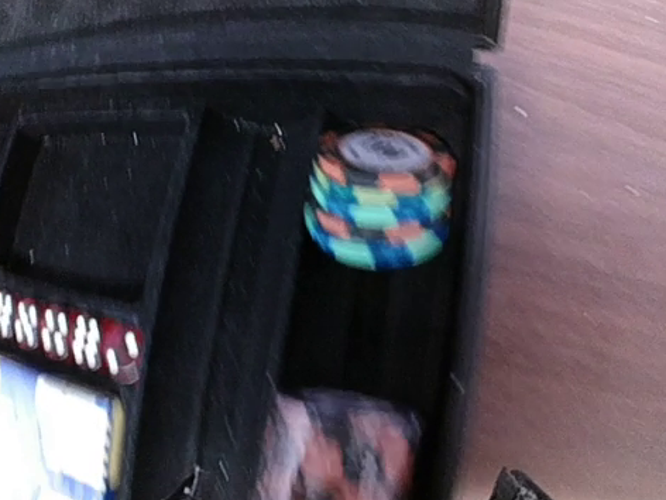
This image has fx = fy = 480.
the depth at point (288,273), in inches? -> about 5.4 in
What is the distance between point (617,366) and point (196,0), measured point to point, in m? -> about 0.189 m
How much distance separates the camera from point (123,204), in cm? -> about 17.4 cm
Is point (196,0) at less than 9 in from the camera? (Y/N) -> Y
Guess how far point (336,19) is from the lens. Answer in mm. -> about 138 mm
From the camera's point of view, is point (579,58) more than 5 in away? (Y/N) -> Y
